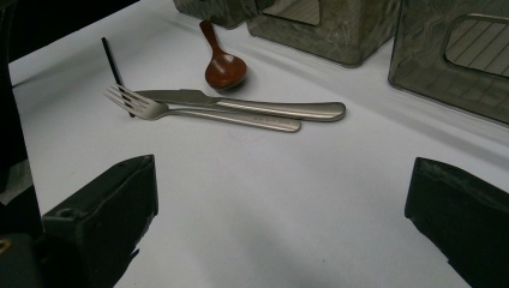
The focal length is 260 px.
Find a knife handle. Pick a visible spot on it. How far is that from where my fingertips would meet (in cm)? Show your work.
Where the fingertips would meet: at (274, 159), depth ≈ 11.2 cm
Knife handle: at (324, 112), depth ≈ 19.8 cm
Forward = object depth − fingertip depth = 19.8 − 11.2 = 8.6 cm
Right of the fingertips ≈ 4.5 cm
Down from the fingertips ≈ -3.1 cm
Straight-line distance = √(forward² + right² + down²) = √(8.6² + 4.5² + (-3.1)²) = 10.2 cm
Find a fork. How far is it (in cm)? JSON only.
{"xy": [143, 107], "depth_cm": 26.3}
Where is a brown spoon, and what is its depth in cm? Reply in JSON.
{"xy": [227, 69], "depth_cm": 24.2}
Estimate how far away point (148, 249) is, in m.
0.165
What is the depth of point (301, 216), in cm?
15.5
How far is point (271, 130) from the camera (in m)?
0.205
